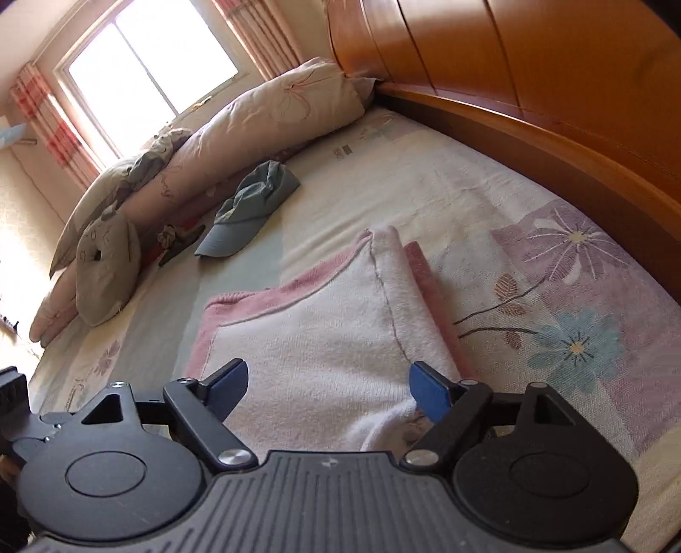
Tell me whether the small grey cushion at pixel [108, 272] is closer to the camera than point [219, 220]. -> No.
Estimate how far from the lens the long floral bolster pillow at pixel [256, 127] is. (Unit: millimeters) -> 731
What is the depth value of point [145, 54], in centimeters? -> 175.8
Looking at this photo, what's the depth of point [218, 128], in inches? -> 30.5
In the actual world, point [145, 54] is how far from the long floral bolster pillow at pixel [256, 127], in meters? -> 2.330
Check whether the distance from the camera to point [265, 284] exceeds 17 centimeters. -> Yes.
